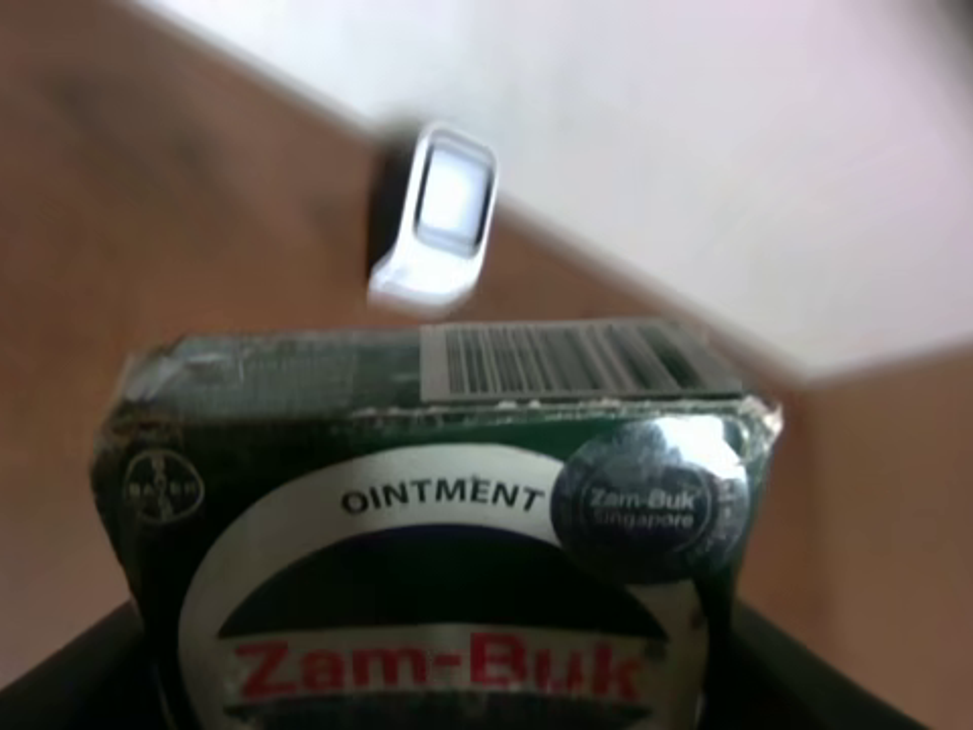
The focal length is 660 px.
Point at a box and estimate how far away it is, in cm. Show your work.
Pixel: (428, 514)
Opposite edges: (106, 526), (751, 523)
Apparent size = sqrt((751 - 106)^2 + (526 - 523)^2) = 645 px
Actual size: about 6.3 cm
Depth = focal length * actual size / apparent size = 660 * 6.3 / 645 = 6.4 cm
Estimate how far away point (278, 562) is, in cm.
6.5
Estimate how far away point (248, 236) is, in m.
0.512
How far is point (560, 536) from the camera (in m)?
0.064
